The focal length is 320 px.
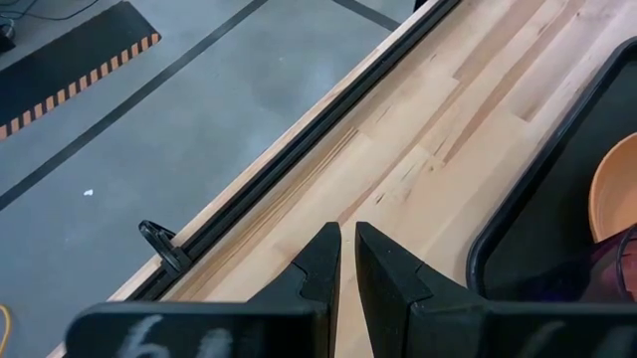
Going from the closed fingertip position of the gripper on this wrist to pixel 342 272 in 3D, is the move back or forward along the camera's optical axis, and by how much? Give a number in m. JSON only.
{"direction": "forward", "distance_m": 0.237}

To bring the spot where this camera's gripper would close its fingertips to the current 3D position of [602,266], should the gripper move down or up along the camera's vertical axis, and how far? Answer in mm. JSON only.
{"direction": "down", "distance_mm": 34}

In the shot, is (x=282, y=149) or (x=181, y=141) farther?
(x=181, y=141)

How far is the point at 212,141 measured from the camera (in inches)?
58.15

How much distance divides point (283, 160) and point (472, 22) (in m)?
0.354

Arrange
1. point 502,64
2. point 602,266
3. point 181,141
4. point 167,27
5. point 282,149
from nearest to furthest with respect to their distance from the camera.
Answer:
1. point 602,266
2. point 282,149
3. point 502,64
4. point 181,141
5. point 167,27

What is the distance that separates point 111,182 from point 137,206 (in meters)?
0.197

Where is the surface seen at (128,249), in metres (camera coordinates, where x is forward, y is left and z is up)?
(1.306, 0.784, -0.275)

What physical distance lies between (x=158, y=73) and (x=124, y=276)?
1.051 meters

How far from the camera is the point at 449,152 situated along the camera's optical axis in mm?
393

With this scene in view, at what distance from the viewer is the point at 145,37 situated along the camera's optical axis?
1.823 metres

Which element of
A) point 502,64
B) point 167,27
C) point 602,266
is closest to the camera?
point 602,266

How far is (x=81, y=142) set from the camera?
1.560m

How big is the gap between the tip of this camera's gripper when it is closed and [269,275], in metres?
0.266

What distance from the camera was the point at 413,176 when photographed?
385 millimetres

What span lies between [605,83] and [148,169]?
1552 millimetres

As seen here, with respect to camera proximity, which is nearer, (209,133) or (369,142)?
(369,142)

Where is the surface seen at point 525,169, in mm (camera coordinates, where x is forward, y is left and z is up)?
(373, -238, 14)

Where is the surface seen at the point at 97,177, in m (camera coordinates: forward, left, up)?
(1.465, 1.027, 0.020)

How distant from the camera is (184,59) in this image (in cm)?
171.7

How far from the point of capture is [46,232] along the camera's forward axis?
1.376m

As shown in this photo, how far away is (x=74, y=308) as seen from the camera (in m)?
1.229

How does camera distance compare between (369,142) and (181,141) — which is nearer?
(369,142)

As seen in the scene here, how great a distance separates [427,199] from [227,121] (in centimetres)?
131.1

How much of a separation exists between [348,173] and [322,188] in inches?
1.45

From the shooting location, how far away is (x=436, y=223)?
0.359 metres

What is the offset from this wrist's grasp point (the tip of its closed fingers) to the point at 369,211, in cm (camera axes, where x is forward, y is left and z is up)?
(26.3, -4.6, -1.5)
